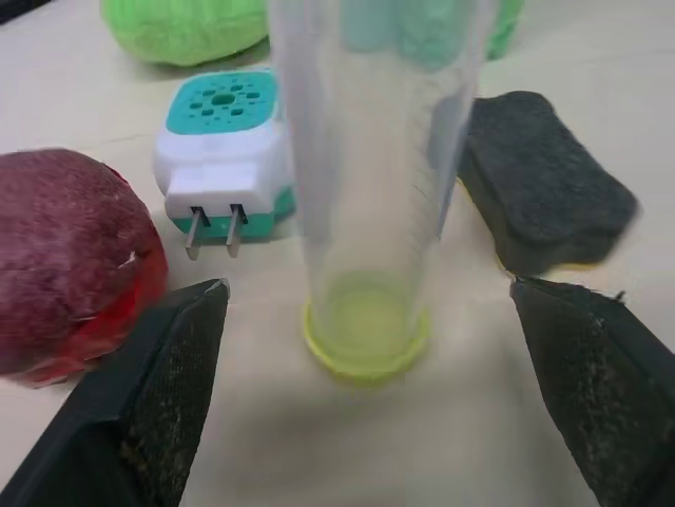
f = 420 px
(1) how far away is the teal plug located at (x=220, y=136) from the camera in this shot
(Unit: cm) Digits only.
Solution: 14.7
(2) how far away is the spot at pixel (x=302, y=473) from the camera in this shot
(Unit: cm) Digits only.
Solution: 9.9
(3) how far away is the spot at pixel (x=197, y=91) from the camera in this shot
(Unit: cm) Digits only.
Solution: 16.5
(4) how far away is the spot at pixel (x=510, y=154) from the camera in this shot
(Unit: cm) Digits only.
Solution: 14.7
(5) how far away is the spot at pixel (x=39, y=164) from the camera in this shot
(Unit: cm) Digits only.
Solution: 10.4
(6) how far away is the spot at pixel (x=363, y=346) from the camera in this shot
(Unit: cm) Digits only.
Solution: 11.6
